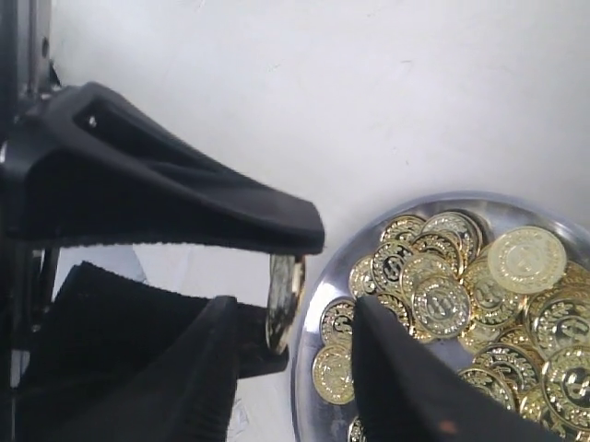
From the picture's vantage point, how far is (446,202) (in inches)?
9.96

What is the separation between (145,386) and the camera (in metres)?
0.074

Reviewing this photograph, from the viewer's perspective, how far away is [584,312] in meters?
0.193

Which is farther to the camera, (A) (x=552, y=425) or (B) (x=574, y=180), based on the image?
(B) (x=574, y=180)

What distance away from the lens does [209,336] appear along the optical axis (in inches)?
3.62

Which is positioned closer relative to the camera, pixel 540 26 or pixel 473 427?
pixel 473 427

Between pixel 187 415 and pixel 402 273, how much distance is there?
0.209m

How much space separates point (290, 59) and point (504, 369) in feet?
1.000

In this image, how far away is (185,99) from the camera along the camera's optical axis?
0.535 meters

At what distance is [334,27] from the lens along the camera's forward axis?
1.253ft

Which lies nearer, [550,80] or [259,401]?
[550,80]

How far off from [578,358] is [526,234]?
5.8 centimetres

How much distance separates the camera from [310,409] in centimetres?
28.7

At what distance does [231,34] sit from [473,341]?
0.402 m

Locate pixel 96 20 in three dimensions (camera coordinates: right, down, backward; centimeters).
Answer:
(-38.3, -35.4, -89.0)

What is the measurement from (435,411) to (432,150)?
0.231m

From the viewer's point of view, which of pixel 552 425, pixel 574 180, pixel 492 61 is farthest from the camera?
pixel 492 61

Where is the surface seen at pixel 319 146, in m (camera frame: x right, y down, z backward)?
(0.020, -0.044, -0.353)

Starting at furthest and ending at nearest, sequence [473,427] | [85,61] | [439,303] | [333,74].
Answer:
[85,61], [333,74], [439,303], [473,427]

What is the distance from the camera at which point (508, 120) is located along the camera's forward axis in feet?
0.831

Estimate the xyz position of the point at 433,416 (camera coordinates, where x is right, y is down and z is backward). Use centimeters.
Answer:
(2.1, 3.1, -6.7)

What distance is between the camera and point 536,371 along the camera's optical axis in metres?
0.202

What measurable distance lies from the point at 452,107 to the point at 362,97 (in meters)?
0.075
